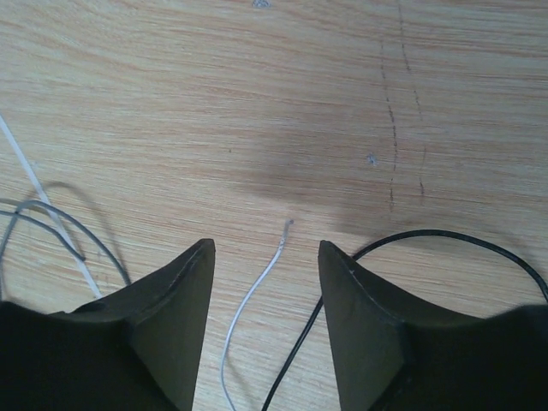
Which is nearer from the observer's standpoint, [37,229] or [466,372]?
[466,372]

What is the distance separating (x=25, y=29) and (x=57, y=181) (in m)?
0.09

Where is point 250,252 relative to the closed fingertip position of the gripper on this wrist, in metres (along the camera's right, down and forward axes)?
(-0.008, 0.005, 0.029)

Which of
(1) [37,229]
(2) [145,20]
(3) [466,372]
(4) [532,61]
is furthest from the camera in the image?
(1) [37,229]

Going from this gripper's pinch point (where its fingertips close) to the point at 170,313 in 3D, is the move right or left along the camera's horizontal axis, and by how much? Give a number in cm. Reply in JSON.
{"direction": "left", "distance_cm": 2.0}

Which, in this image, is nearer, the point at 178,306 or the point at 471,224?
the point at 178,306

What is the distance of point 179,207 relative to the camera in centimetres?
18.7

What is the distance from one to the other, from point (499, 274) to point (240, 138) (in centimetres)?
13.4

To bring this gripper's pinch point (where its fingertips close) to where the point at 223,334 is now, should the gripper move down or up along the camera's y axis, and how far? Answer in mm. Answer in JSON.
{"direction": "down", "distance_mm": 54}

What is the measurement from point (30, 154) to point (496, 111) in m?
0.26

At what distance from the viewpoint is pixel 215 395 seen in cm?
19.8

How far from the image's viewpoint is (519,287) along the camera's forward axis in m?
0.14

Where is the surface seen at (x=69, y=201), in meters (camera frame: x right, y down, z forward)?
(-0.130, -0.004, 0.209)

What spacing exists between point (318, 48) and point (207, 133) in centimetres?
6.8

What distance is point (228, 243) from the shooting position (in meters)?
0.18

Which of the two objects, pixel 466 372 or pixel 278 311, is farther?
pixel 278 311

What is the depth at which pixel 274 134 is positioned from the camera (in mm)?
164

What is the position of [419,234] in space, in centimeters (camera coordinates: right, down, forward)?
(6.4, 1.2, 15.1)

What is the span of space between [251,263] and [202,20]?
0.413 feet

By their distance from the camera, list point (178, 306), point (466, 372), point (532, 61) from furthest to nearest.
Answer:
point (532, 61) → point (178, 306) → point (466, 372)

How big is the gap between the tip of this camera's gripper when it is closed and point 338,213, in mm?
40

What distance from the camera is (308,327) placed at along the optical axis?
173 mm

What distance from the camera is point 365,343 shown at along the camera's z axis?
3.09 inches

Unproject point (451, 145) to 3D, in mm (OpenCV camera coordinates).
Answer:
(75, -26, 142)

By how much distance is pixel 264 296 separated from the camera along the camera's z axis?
0.18 meters

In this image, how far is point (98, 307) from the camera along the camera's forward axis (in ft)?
0.24

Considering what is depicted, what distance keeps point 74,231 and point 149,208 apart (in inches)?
2.40
